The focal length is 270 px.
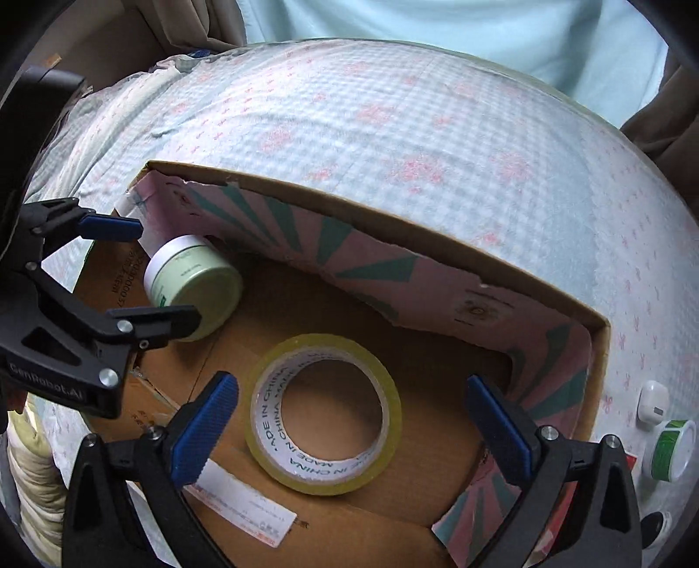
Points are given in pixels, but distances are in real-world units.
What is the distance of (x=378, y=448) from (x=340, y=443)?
4.8 centimetres

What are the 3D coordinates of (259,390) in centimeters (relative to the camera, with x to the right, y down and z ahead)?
(-5.4, 5.4, 14.6)

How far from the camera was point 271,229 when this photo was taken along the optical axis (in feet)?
0.507

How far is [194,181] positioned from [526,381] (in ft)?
0.794

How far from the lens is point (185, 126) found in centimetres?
32.2

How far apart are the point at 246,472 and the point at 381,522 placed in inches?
3.62

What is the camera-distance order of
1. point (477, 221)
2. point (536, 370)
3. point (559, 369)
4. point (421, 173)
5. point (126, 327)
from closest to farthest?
point (126, 327) < point (559, 369) < point (536, 370) < point (477, 221) < point (421, 173)

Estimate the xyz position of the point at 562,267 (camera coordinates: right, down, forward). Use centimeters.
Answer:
(18.6, -2.8, 18.0)

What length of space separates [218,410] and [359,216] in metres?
0.097

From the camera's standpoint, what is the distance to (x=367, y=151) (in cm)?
24.0

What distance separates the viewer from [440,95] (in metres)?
0.265

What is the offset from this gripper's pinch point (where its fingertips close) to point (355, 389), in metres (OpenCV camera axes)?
(0.002, 0.024, 0.046)

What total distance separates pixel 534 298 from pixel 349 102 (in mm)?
319

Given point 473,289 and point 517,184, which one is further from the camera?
point 517,184

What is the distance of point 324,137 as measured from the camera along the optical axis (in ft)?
0.835

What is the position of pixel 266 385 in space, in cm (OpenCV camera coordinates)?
(-5.1, 5.2, 15.2)

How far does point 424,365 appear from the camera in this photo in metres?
0.172

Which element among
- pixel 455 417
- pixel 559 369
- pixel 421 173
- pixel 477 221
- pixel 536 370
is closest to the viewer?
pixel 559 369

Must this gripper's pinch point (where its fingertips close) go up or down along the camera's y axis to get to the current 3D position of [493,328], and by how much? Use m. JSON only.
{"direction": "up", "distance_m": 0.021}

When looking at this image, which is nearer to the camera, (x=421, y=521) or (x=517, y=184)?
(x=421, y=521)

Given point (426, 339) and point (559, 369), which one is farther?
point (426, 339)

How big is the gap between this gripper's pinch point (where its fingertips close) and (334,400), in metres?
0.058

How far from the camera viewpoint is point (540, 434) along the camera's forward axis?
0.203 ft

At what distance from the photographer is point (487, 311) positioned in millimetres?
119

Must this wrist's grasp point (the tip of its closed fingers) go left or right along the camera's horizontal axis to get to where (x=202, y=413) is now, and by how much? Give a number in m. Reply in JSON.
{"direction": "left", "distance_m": 0.053}

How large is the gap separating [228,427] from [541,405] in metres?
0.208

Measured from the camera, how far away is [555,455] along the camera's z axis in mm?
52
